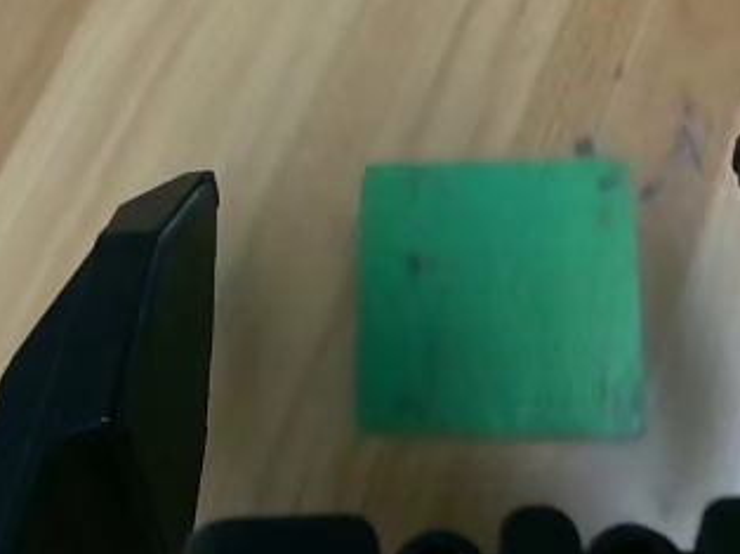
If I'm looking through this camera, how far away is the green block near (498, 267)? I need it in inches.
5.3 inches or so.
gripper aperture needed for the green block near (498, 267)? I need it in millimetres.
Best guess: 40 millimetres.
